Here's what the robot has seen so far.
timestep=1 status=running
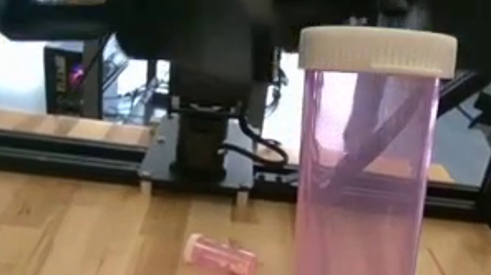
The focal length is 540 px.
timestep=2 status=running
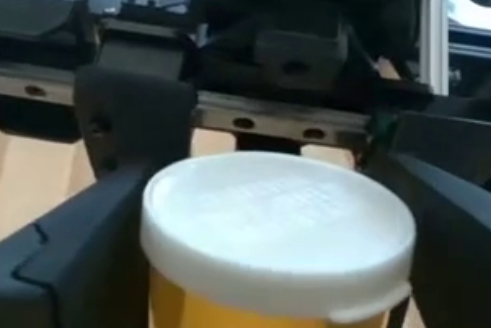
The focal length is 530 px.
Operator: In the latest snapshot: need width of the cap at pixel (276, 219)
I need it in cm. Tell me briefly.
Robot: 3.9 centimetres wide.
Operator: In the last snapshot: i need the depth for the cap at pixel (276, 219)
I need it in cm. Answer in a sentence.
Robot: It's roughly 7.9 centimetres from the lens.
